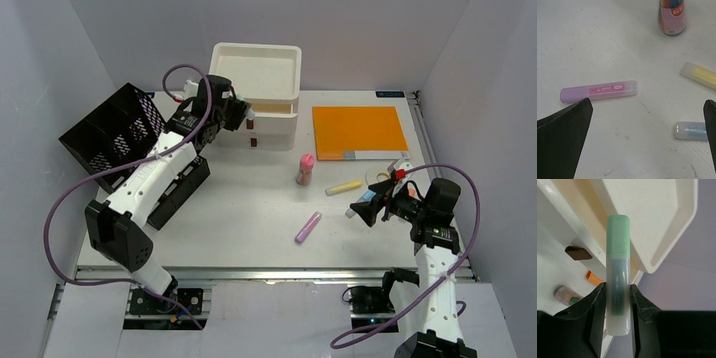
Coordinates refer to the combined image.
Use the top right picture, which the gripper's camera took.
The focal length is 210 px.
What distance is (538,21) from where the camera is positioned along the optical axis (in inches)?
17.12

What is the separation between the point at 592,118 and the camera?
1.087 ft

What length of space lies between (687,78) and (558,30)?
259 mm

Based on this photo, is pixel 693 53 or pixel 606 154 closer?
pixel 606 154

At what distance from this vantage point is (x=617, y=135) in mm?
312

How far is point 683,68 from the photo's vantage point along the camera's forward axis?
0.326m

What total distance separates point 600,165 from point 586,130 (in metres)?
0.172

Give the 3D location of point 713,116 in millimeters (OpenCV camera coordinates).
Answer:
(53, 17, 124)

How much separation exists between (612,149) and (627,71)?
123mm

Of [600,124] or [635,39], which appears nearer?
[600,124]

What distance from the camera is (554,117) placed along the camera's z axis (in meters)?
0.114

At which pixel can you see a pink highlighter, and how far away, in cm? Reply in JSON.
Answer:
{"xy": [599, 91], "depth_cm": 32.9}

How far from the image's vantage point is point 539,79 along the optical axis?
0.380 metres

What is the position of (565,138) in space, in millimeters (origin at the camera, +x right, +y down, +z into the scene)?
(-31, 25, 116)

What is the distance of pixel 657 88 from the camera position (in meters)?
0.325

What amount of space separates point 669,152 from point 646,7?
0.263 metres

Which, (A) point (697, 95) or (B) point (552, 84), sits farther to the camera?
(B) point (552, 84)

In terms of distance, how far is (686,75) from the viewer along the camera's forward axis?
12.59 inches
